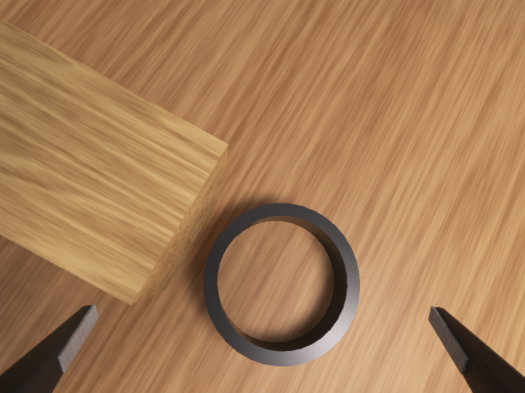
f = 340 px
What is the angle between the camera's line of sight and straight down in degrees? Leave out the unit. 14
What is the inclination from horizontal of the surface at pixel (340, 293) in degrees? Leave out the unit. 90
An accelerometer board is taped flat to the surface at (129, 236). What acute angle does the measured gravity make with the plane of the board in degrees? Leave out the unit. 90
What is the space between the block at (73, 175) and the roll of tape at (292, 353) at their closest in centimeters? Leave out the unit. 1.3
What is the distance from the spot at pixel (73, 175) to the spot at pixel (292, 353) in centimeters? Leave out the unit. 14.3
